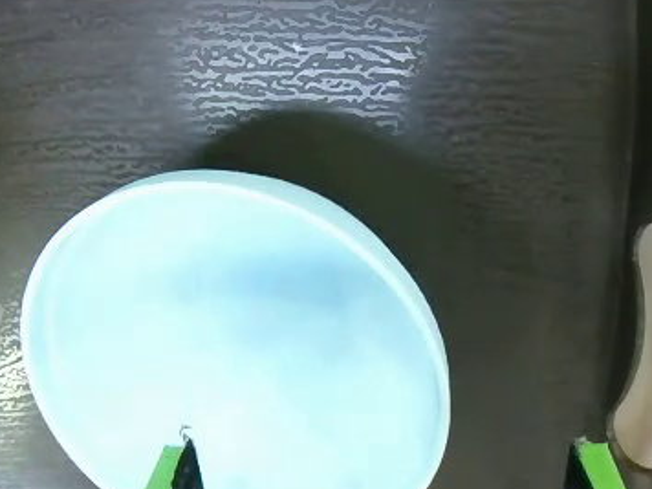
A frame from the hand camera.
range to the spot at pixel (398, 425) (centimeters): 15
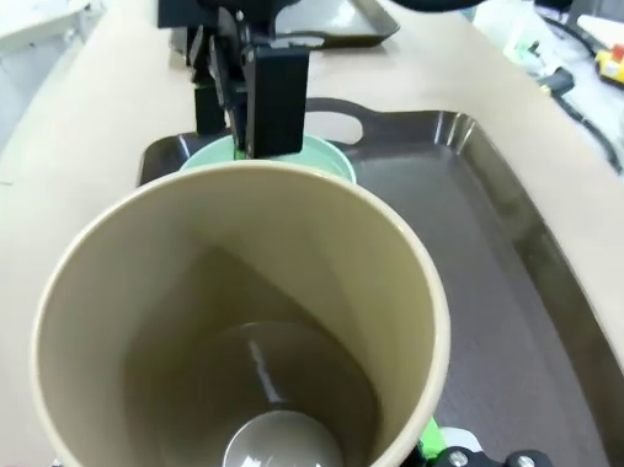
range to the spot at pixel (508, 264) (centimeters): 30
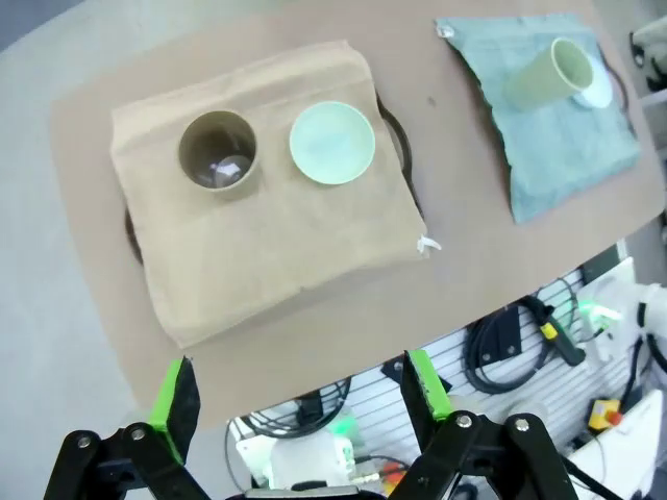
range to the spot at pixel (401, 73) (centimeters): 55
